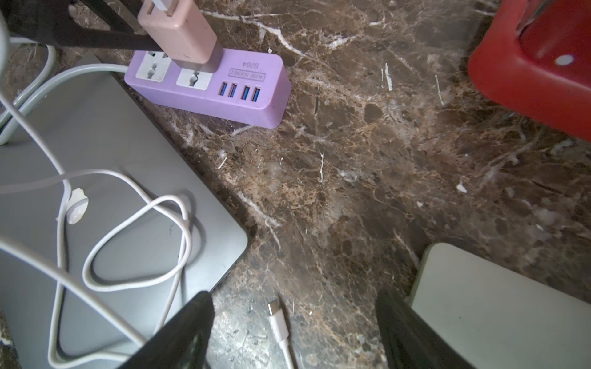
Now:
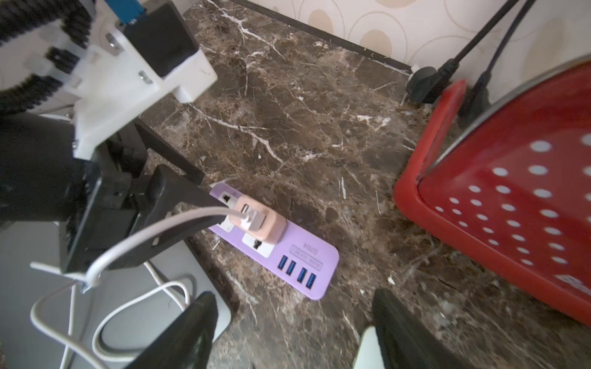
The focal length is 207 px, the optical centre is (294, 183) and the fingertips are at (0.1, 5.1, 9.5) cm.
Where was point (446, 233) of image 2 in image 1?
[564, 102]
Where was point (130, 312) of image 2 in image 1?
[122, 239]
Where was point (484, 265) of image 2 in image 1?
out of view
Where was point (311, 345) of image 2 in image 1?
[352, 270]
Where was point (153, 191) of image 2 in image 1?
out of view
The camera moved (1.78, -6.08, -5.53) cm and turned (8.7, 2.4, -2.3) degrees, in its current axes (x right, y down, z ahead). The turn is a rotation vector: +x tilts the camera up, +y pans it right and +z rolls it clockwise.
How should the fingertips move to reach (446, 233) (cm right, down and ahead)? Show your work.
In image 1: (564, 102)
Lens distortion: small
Corrected for the turn = (564, 102) rotated by (-8.7, -2.4, 2.3) degrees = (534, 149)
Disparity in x = 534 - 446 = 88 px
Pixels from centre = 534 - 294 = 240 px
Depth = (focal length × move right - pixels from centre × move ahead) / disparity = (207 × 1.78 - 240 × (-5.53)) / 88 = (368.46 - (-1327.2)) / 88 = 1695.66 / 88 = 19.3 cm
Right of the camera ≈ 14.2 cm
Down from the camera ≈ 4.4 cm
Offset = (right, down, depth) - fingertips = (14.2, 4.4, 19.3) - (0.1, 5.1, 9.5) = (14.1, -0.7, 9.8) cm
Is that point where the fingertips would close? no
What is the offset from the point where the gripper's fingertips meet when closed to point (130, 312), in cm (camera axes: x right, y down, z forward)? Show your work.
In image 1: (122, 239)
Lens distortion: small, but non-square pixels can throw off triangulation
Estimated depth ≈ 22.0 cm
Right of the camera ≈ -17.5 cm
Down from the camera ≈ 12.9 cm
Offset = (right, down, depth) - fingertips = (-17.5, 12.9, 22.0) - (0.1, 5.1, 9.5) = (-17.6, 7.8, 12.5) cm
Is that point where the fingertips would close? no
